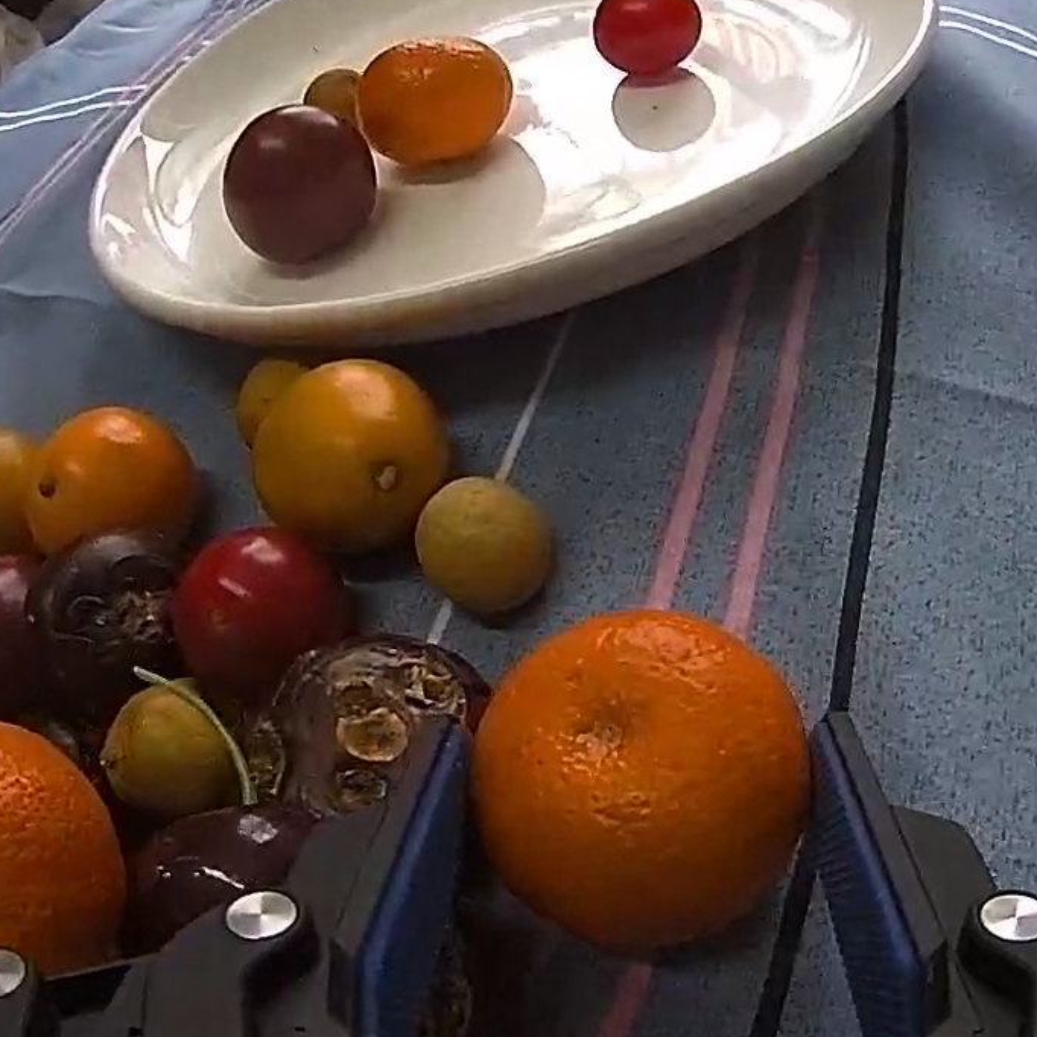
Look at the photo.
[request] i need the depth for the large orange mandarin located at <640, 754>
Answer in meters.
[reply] I'd estimate 0.107 m.
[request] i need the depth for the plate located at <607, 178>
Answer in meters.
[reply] I'd estimate 0.231 m.
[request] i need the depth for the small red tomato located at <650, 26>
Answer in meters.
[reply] I'd estimate 0.243 m.
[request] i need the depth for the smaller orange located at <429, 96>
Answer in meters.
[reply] I'd estimate 0.226 m.
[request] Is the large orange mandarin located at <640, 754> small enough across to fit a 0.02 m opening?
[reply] no
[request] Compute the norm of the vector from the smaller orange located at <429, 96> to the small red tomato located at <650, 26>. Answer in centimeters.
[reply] Somewhere around 6.7 cm.
